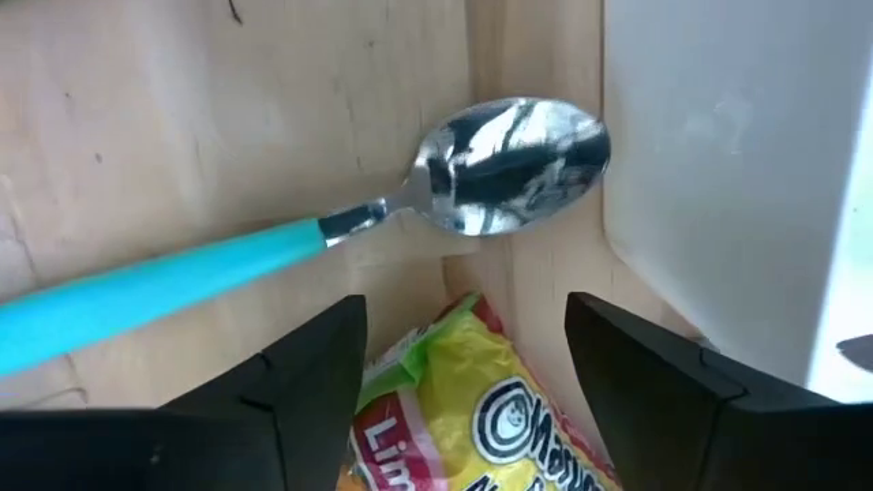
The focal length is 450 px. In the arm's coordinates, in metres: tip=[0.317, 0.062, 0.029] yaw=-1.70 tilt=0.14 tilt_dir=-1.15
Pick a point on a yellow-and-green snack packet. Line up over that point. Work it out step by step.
Yellow-and-green snack packet: pixel (457, 411)
Going straight down, the gripper lands at: (452, 265)
Offset right in the image ≈ -0.005 m
Offset up in the image ≈ -0.023 m
Image right, in the arm's axes = (cos(yaw), sin(yaw)) = (cos(-1.70), sin(-1.70)) = (-0.129, -0.992)
Image up, in the arm's axes = (-sin(yaw), cos(yaw)) = (0.992, -0.129)
Move = offset right × image right + offset up × image up = -0.005 × (-0.129, -0.992) + (-0.023) × (0.992, -0.129) = (-0.022, 0.008) m
Target = tip + move = (0.317, 0.062) + (-0.022, 0.008) = (0.295, 0.070) m
Length of the move = √((-0.022)² + 0.008²) = 0.023 m
Lined up before moving (within 0.02 m)? 0.023 ≥ 0.02, so no
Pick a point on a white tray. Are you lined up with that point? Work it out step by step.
White tray: pixel (723, 137)
Going straight down, the gripper lands at: (452, 265)
Offset right in the image ≈ 0.046 m
Offset up in the image ≈ 0.044 m
Image right, in the arm's axes = (cos(yaw), sin(yaw)) = (cos(-1.70), sin(-1.70)) = (-0.129, -0.992)
Image up, in the arm's axes = (-sin(yaw), cos(yaw)) = (0.992, -0.129)
Move = offset right × image right + offset up × image up = 0.046 × (-0.129, -0.992) + 0.044 × (0.992, -0.129) = (0.038, -0.051) m
Target = tip + move = (0.317, 0.062) + (0.038, -0.051) = (0.355, 0.011) m
Length of the move = √(0.038² + (-0.051)²) = 0.064 m
Lined up (within 0.02 m)? 0.064 ≥ 0.02, so no
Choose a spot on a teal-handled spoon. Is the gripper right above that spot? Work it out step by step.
Teal-handled spoon: pixel (165, 288)
Going straight down, the gripper lands at: (452, 265)
Offset right in the image ≈ -0.082 m
Offset up in the image ≈ 0.002 m
Image right, in the arm's axes = (cos(yaw), sin(yaw)) = (cos(-1.70), sin(-1.70)) = (-0.129, -0.992)
Image up, in the arm's axes = (-sin(yaw), cos(yaw)) = (0.992, -0.129)
Move = offset right × image right + offset up × image up = -0.082 × (-0.129, -0.992) + 0.002 × (0.992, -0.129) = (0.013, 0.081) m
Target = tip + move = (0.317, 0.062) + (0.013, 0.081) = (0.330, 0.143) m
Length of the move = √(0.013² + 0.081²) = 0.082 m
Lined up (within 0.02 m)? 0.082 ≥ 0.02, so no
